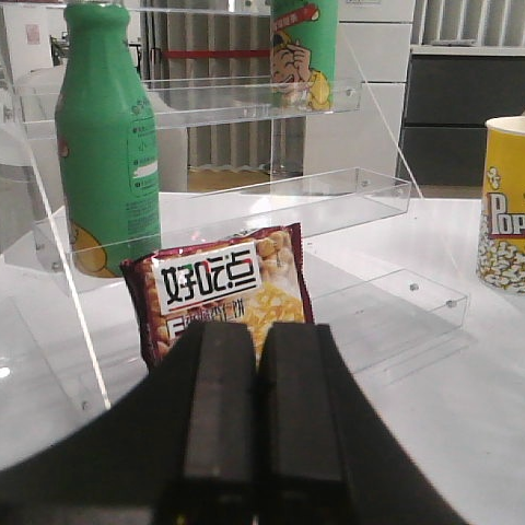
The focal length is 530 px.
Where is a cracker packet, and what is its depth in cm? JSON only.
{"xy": [243, 278], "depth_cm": 38.5}
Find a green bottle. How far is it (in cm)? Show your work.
Pixel: (104, 117)
Endpoints: (58, 143), (154, 133)
Span in pixels = √((154 - 58)² + (143 - 133)²) = 97 px
Physical span ≈ 6.4 cm
Depth = focal length · physical span / span in pixels = 530 · 6.4 / 97 = 35.0 cm
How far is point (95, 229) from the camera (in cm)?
37.1
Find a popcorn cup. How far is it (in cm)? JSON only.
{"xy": [523, 223], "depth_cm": 56.0}
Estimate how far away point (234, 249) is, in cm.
38.3
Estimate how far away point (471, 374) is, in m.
0.45
